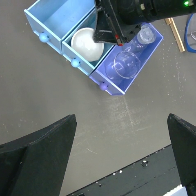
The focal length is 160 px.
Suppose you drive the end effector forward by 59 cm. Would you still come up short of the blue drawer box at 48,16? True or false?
False.

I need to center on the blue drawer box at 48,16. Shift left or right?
Left.

